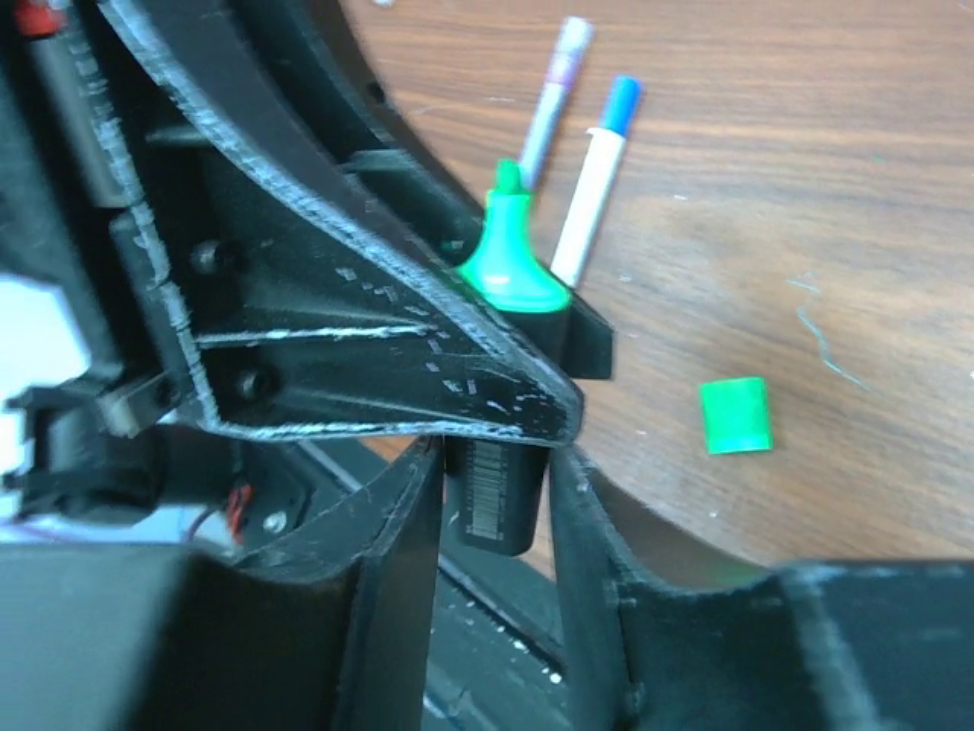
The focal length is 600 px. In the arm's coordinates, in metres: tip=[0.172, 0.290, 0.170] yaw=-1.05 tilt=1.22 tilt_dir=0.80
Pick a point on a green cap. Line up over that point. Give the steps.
Green cap: at (735, 404)
Spot straight below the gripper: (493, 446)
Offset right in the image ≈ 0.022 m
Offset up in the image ≈ 0.031 m
Image right, in the arm's axes = (cos(yaw), sin(yaw)) = (cos(-1.05), sin(-1.05)) = (0.498, -0.867)
Image up, in the arm's axes = (-sin(yaw), cos(yaw)) = (0.867, 0.498)
Move = offset right × image right + offset up × image up = 0.022 × (0.498, -0.867) + 0.031 × (0.867, 0.498) = (0.038, -0.004) m
Goal = tip + move = (0.172, 0.290) + (0.038, -0.004) = (0.210, 0.286) m
Length of the move = √(0.038² + (-0.004)²) = 0.038 m
Lined up before the move (within 0.02 m)? 0.038 ≥ 0.02, so no
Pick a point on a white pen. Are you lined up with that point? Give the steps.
White pen: at (603, 156)
Spot straight below the gripper: (493, 446)
Offset right in the image ≈ -0.031 m (as if seen from straight overhead; perspective puts the point's pixel right of the landing spot)
Offset up in the image ≈ 0.170 m
Image right, in the arm's axes = (cos(yaw), sin(yaw)) = (cos(-1.05), sin(-1.05)) = (0.498, -0.867)
Image up, in the arm's axes = (-sin(yaw), cos(yaw)) = (0.867, 0.498)
Move = offset right × image right + offset up × image up = -0.031 × (0.498, -0.867) + 0.170 × (0.867, 0.498) = (0.132, 0.112) m
Goal = tip + move = (0.172, 0.290) + (0.132, 0.112) = (0.304, 0.402) m
Length of the move = √(0.132² + 0.112²) = 0.173 m
Lined up (within 0.02 m)? 0.173 ≥ 0.02, so no
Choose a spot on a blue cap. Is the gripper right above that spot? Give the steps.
Blue cap: at (627, 90)
Spot straight below the gripper: (493, 446)
Offset right in the image ≈ -0.014 m (as if seen from straight overhead; perspective puts the point's pixel right of the landing spot)
Offset up in the image ≈ 0.202 m
Image right, in the arm's axes = (cos(yaw), sin(yaw)) = (cos(-1.05), sin(-1.05)) = (0.498, -0.867)
Image up, in the arm's axes = (-sin(yaw), cos(yaw)) = (0.867, 0.498)
Move = offset right × image right + offset up × image up = -0.014 × (0.498, -0.867) + 0.202 × (0.867, 0.498) = (0.168, 0.113) m
Goal = tip + move = (0.172, 0.290) + (0.168, 0.113) = (0.340, 0.403) m
Length of the move = √(0.168² + 0.113²) = 0.202 m
Lined up (within 0.02 m)? 0.202 ≥ 0.02, so no
